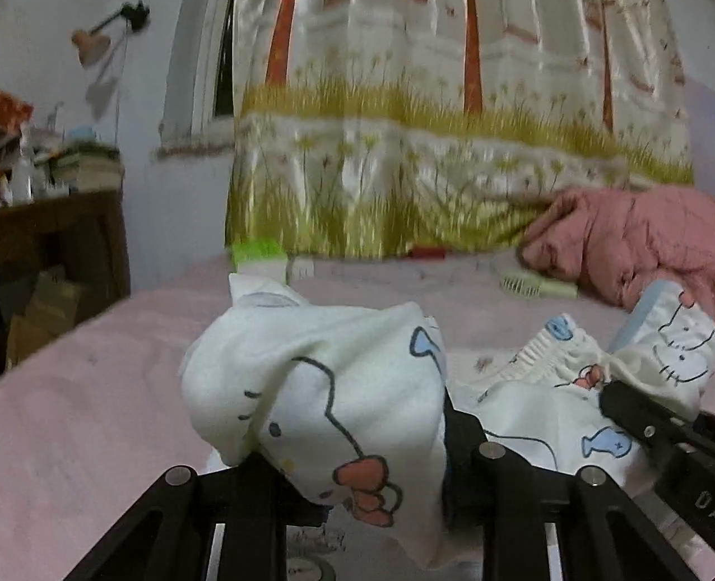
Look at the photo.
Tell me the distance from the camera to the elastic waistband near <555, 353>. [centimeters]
16.0 centimetres
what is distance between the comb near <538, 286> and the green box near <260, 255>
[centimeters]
57.2 centimetres
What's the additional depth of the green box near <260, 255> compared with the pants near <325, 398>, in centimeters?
59.5 centimetres
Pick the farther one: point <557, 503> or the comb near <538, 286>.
the comb near <538, 286>
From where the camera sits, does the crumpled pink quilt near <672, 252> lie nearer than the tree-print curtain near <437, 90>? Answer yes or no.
yes
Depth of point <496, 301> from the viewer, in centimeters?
59.1 centimetres
